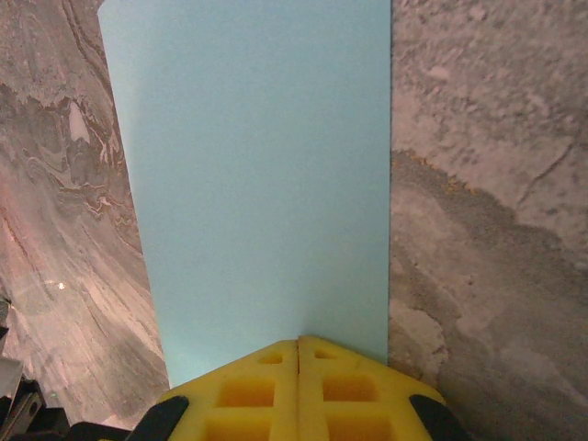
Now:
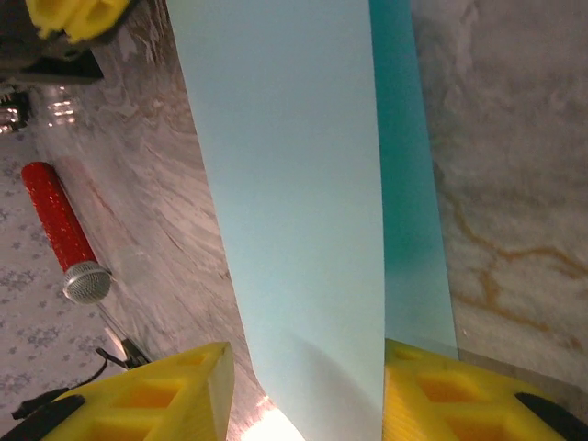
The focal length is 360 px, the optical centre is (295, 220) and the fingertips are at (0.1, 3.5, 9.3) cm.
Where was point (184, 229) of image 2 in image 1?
[113, 322]
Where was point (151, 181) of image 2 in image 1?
[81, 258]
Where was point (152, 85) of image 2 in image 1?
[102, 183]
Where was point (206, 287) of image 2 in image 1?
[128, 383]
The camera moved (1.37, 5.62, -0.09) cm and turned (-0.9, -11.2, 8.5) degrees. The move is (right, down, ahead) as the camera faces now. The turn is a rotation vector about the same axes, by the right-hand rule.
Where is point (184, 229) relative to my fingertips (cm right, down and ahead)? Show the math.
Match in image 1: (113, 322)
Lens distortion: small
Corrected for the turn = (113, 322) rotated by (0.9, 11.2, -8.5) degrees = (210, 328)
Disparity in y = 328 - 229 = 99 px
Pixels from centre = 328 - 220 = 108 px
Depth = (focal length * move down - pixels from centre * move ahead) / disparity = (360 * 5.62 - 108 * (-0.09)) / 99 = (2023.2 - (-9.72)) / 99 = 2032.92 / 99 = 20.5 cm
Right of the camera = (x - centre x) * depth / focal length = (184 - 295) * 20.5 / 360 = -6.3 cm
Down from the camera = (y - centre y) * depth / focal length = (229 - 220) * 20.5 / 360 = 0.5 cm
Offset = (right, down, depth) - fingertips = (-6.3, 0.5, 20.5) - (0.1, 3.5, 9.3) = (-6.4, -3.0, 11.2) cm
Between the fingers? no
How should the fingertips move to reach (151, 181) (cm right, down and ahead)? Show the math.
Match in image 1: (81, 258)
Lens distortion: small
Corrected for the turn = (81, 258) rotated by (0.9, 11.2, -8.5) degrees = (174, 273)
Disparity in y = 273 - 181 = 92 px
Pixels from centre = 273 - 220 = 53 px
Depth = (focal length * move down - pixels from centre * move ahead) / disparity = (360 * 5.62 - 53 * (-0.09)) / 92 = (2023.2 - (-4.77)) / 92 = 2027.97 / 92 = 22.0 cm
Right of the camera = (x - centre x) * depth / focal length = (151 - 295) * 22.0 / 360 = -8.8 cm
Down from the camera = (y - centre y) * depth / focal length = (181 - 220) * 22.0 / 360 = -2.4 cm
Offset = (right, down, depth) - fingertips = (-8.8, -2.4, 22.0) - (0.1, 3.5, 9.3) = (-8.9, -5.9, 12.7) cm
Between the fingers? no
